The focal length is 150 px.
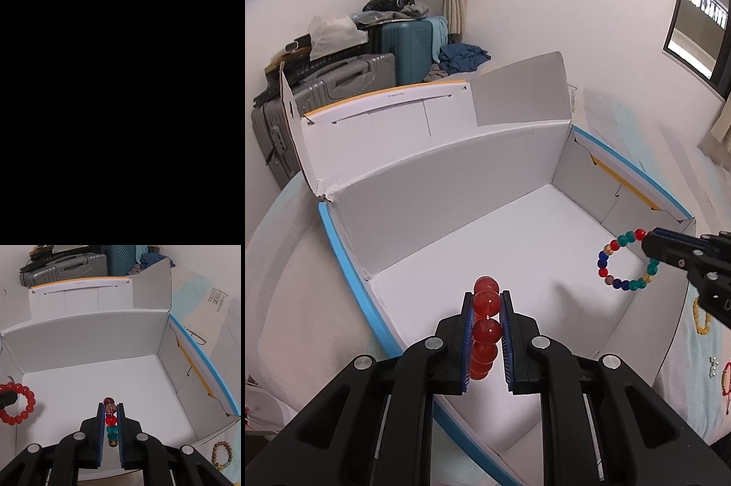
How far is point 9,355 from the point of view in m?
0.238

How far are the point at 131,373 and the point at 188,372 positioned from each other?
123mm

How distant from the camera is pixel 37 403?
0.247 m

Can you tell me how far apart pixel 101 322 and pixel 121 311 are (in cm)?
4.0

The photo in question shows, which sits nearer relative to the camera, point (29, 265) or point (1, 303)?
point (1, 303)

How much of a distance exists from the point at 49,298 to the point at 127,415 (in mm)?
409

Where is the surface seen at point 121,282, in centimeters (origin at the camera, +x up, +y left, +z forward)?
(27.5, -0.8, 43.6)

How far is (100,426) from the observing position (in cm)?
8.5

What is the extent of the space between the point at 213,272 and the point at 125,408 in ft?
3.508

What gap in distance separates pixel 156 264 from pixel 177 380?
0.871ft

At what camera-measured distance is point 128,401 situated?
269mm

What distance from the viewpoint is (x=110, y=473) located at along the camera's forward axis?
10.0cm

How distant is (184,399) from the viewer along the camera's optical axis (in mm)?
259

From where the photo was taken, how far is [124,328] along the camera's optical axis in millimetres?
278

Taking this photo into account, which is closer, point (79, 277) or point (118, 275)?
point (79, 277)

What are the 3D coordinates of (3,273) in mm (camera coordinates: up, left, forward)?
(507, 611, 482)

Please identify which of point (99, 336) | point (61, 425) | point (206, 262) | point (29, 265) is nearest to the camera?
point (61, 425)

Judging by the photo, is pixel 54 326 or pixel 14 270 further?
pixel 14 270

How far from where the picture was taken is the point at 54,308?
0.410 m

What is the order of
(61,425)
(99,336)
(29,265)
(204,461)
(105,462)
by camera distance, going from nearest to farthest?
(204,461), (105,462), (61,425), (99,336), (29,265)

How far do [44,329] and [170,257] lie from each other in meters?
1.115

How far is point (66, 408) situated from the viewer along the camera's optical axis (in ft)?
0.813

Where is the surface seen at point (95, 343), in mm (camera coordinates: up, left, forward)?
(44, 49, 286)
